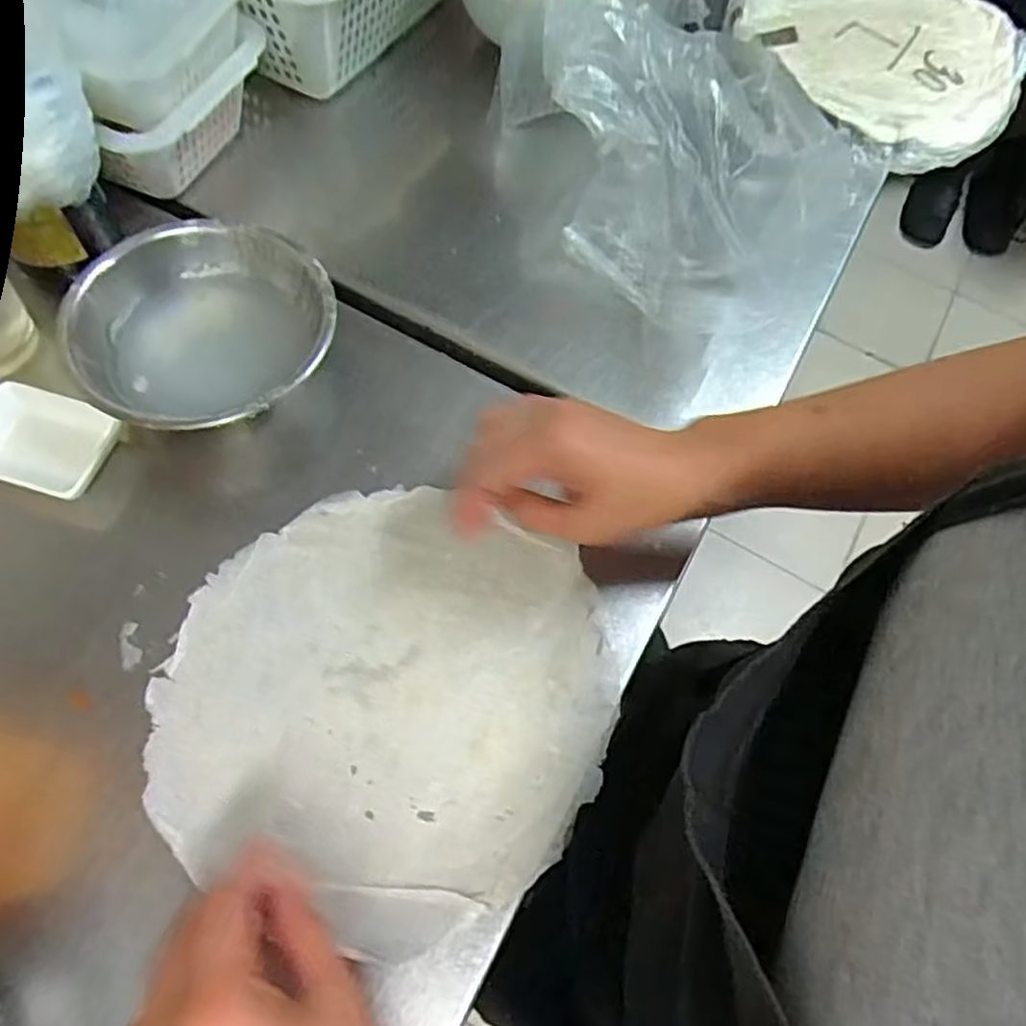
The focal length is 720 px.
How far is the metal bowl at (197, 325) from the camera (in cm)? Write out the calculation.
Edge pixels: (56, 323), (337, 323)
Physical size ≈ 17.5 cm
Size in pixels = 337 - 56 = 281 px
Distance from the camera = focal length × physical size / size in pixels = 720 × 17.5 / 281 = 44.8 cm
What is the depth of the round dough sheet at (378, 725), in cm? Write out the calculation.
Edge pixels: (384, 489), (384, 964)
Physical size ≈ 25.9 cm
Size in pixels = 964 - 489 = 475 px
Distance from the camera = focal length × physical size / size in pixels = 720 × 25.9 / 475 = 39.3 cm
